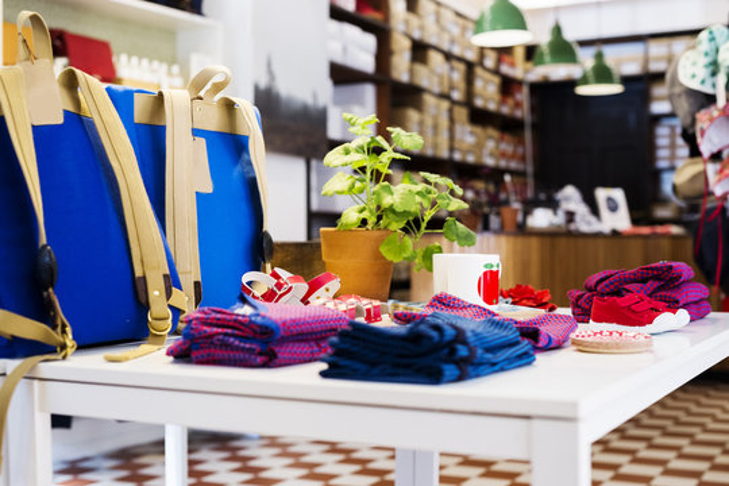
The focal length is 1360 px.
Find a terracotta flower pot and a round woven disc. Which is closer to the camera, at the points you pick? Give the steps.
Terracotta flower pot: pixel (358, 261), depth ≈ 228.7 cm
Round woven disc: pixel (610, 340), depth ≈ 179.7 cm
Depths: 179.7 < 228.7
Answer: round woven disc
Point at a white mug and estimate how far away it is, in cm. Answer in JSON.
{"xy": [469, 277], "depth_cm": 216.0}
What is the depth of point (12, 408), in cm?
173.1
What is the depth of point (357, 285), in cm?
229.4
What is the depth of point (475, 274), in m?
2.16
